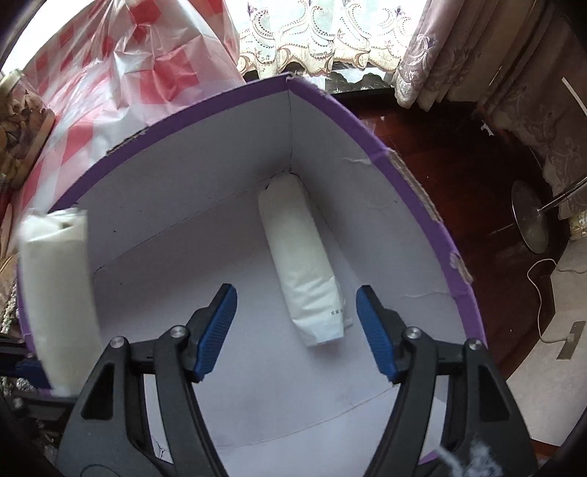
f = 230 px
1. What distance is the surface at (140,259) from the camera at? Reply in plain English.
Looks like 20.1 centimetres.
2. Camera-wise, the surface at (127,207) or the surface at (277,58), which is closer? Reply in plain English.
Should be the surface at (127,207).
3. dist the surface at (217,321) to the surface at (140,259)? Reply in plain English.
The distance is about 17.7 centimetres.
4. At what distance from the camera does the surface at (189,299) appear? Reply in plain English.
18.9 centimetres.
5. How far would I have to move to get from the surface at (127,207) to the surface at (193,178) in a straight line? Reply in plain English.
About 6.3 centimetres.
6. How far does the camera sit from the surface at (217,321)? Reply in plain English.
Depth: 8.6 centimetres.
7. Report the depth value at the surface at (193,178). Reply in plain English.
I'd estimate 16.2 centimetres.
